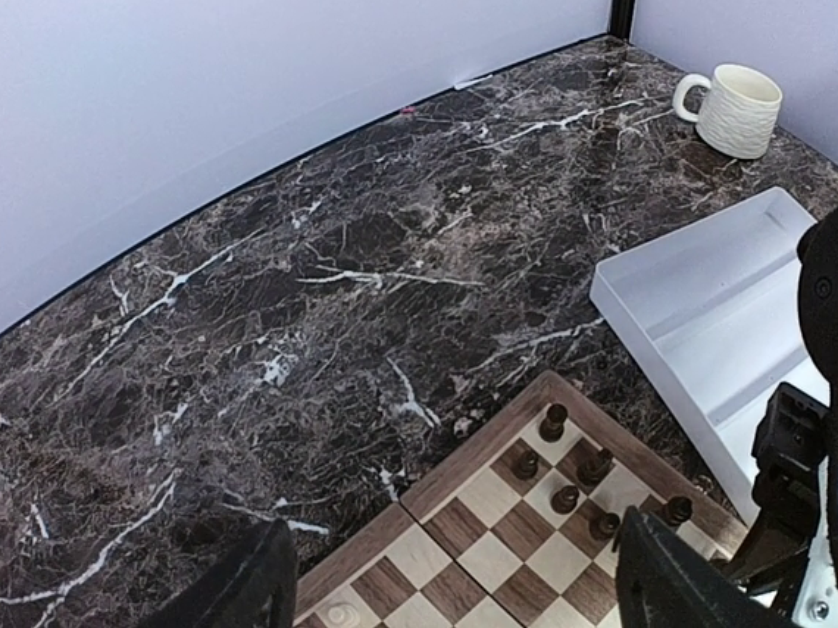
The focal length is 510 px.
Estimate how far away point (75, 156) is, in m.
0.419
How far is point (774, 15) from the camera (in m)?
0.564
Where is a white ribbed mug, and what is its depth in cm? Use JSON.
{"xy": [737, 118], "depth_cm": 50.3}
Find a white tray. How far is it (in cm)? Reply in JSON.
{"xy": [700, 299], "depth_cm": 40.7}
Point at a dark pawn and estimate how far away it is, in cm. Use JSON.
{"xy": [553, 424], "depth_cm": 31.6}
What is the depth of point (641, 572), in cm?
7.3
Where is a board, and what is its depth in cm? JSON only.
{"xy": [527, 564], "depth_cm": 27.0}
